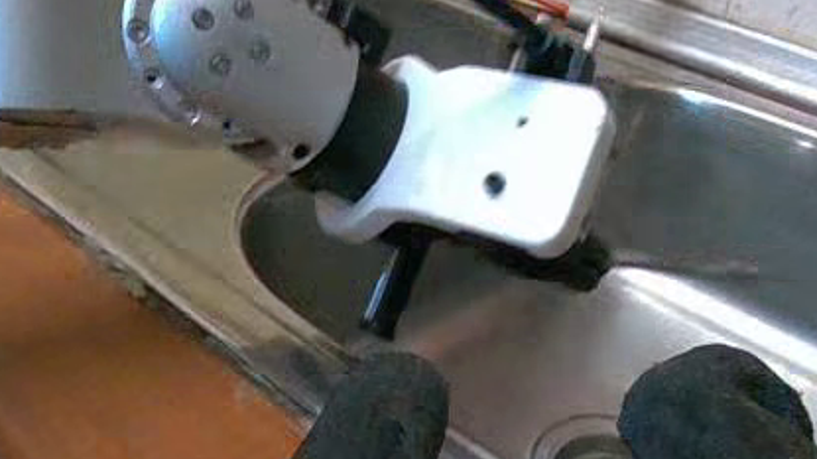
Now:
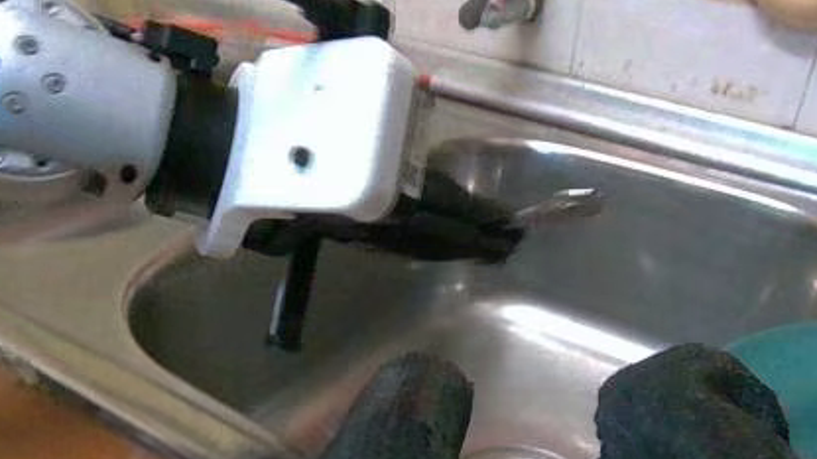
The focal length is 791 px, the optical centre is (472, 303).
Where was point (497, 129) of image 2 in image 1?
[641, 71]
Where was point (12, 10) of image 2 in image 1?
moved
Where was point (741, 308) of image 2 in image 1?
out of view
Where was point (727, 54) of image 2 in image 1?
out of view
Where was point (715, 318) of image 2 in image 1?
out of view
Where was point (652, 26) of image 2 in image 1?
out of view
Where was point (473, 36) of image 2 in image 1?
out of view
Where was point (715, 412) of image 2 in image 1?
on the gripper
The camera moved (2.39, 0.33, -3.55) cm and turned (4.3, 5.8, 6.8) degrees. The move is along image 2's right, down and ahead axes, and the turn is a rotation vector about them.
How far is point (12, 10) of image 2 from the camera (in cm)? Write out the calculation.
Match in image 1: it moved, so can't triangulate
Estimated depth ≈ 22.1 cm
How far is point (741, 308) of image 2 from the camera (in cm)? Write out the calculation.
Match in image 1: out of view, so can't triangulate
Estimated depth ≈ 55.6 cm
